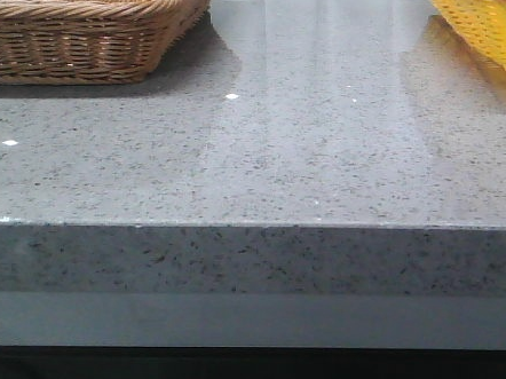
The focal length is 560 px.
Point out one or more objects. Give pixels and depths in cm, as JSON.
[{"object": "brown wicker basket", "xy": [45, 13], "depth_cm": 35.9}]
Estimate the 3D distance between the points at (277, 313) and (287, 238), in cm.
6.2
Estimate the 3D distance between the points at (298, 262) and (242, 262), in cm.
2.6
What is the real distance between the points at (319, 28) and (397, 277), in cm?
68.0
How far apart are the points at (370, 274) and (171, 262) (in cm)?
9.2
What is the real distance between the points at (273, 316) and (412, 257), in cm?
8.8
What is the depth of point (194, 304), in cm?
29.2
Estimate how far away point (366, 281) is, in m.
0.261
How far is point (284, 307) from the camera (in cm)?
29.2
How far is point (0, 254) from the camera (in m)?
0.259
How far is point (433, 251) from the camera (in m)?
0.254
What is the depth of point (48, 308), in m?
0.294
